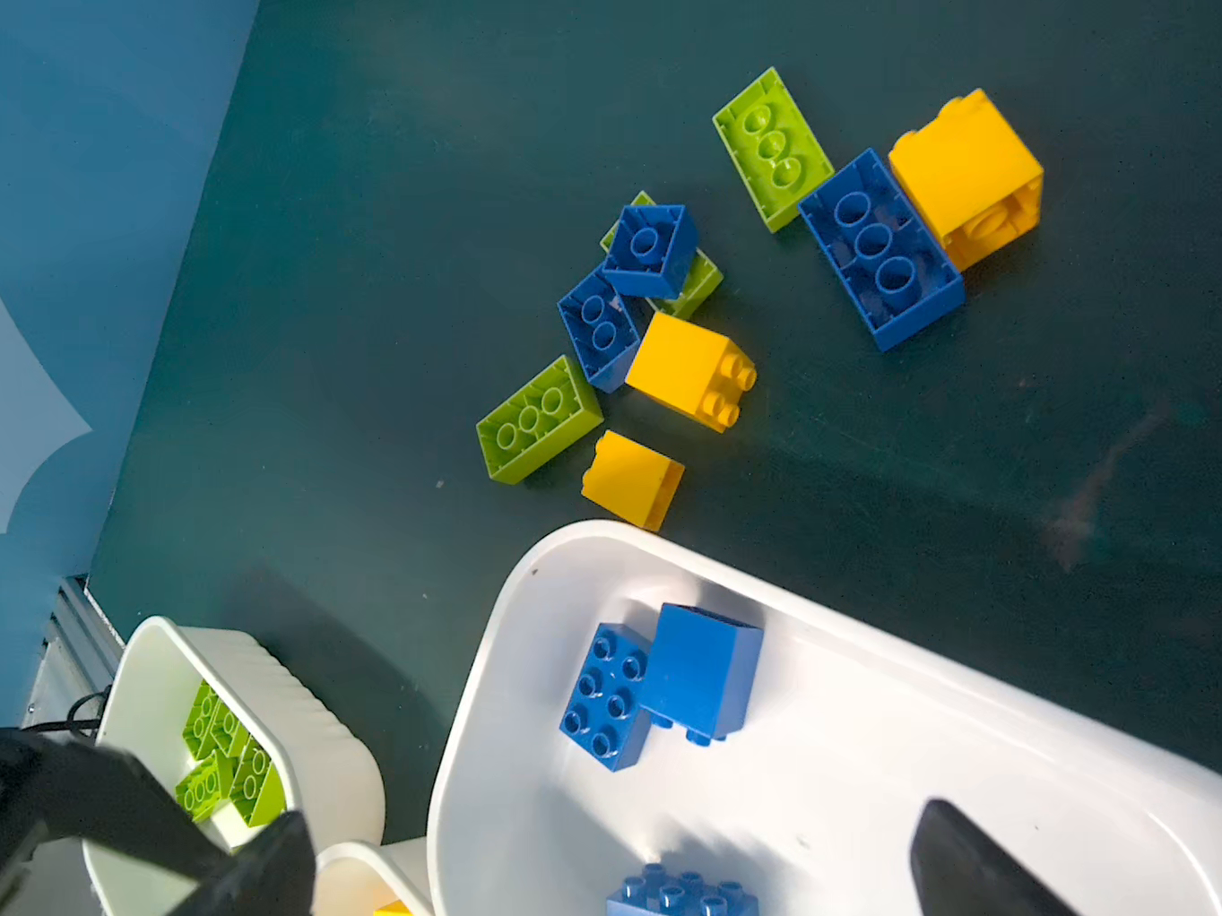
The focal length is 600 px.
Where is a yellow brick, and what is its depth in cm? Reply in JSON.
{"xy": [628, 479], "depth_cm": 27.3}
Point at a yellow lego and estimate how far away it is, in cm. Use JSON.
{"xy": [968, 173], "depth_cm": 20.0}
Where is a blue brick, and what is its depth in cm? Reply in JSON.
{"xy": [903, 281], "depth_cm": 22.2}
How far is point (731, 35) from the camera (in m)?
0.30
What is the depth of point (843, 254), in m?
0.24
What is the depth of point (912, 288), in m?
0.21
